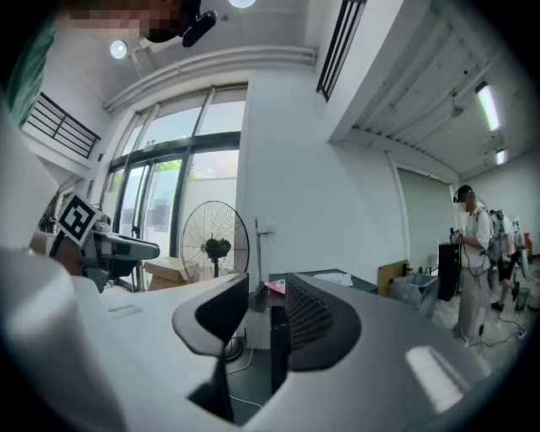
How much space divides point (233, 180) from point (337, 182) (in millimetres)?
1333

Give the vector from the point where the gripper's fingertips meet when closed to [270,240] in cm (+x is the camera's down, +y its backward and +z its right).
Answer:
(24.8, -116.4, 3.2)

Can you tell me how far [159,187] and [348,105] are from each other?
2.763m

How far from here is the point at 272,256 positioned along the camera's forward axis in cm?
124.2

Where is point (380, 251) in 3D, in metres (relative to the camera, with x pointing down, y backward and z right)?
(0.503, -1.238, 1.385)

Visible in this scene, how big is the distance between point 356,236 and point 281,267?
92.3cm

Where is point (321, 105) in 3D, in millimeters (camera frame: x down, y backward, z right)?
(-1735, -1634, 881)

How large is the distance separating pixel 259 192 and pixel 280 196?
0.752 feet

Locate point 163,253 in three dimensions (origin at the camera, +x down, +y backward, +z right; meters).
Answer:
(0.617, -1.501, -1.522)

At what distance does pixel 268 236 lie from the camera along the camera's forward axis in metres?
1.278

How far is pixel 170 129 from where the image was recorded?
187.4 centimetres

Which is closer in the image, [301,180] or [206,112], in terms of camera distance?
[301,180]

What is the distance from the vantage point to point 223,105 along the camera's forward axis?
1.990 metres

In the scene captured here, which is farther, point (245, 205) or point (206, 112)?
point (206, 112)

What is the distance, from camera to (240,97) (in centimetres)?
201.8

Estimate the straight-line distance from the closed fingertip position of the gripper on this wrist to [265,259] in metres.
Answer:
1.211

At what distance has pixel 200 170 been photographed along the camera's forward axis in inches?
68.22

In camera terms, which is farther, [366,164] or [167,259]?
[366,164]

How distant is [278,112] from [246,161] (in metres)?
0.952

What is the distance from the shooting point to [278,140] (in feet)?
4.866

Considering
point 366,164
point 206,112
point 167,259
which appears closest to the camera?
point 167,259

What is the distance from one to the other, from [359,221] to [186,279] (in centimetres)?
197.0

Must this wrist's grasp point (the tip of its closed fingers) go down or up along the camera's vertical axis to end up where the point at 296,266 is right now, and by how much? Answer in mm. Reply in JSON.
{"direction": "down", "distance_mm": 508}

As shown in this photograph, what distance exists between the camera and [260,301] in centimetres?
100.1

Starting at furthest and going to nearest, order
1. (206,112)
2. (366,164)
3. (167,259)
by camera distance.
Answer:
(206,112) > (366,164) > (167,259)

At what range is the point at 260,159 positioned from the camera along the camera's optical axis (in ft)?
4.704

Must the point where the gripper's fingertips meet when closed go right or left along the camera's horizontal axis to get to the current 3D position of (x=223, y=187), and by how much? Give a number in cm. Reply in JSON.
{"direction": "left", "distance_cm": 60.5}
